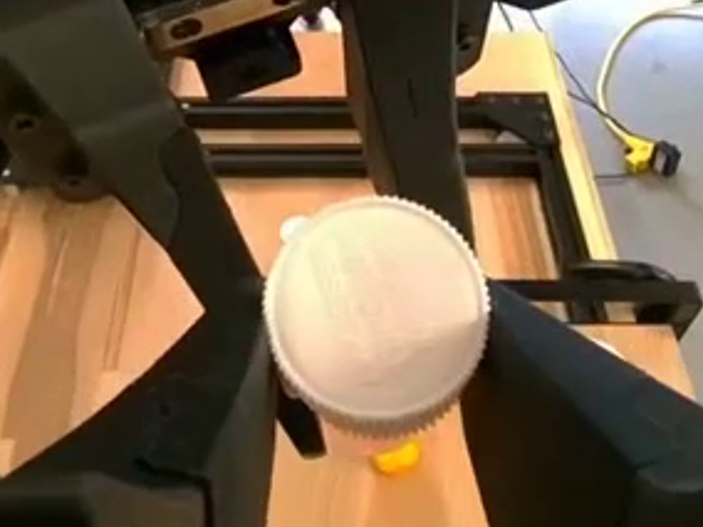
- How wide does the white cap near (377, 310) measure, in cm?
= 2.5
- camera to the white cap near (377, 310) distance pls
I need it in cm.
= 9.0
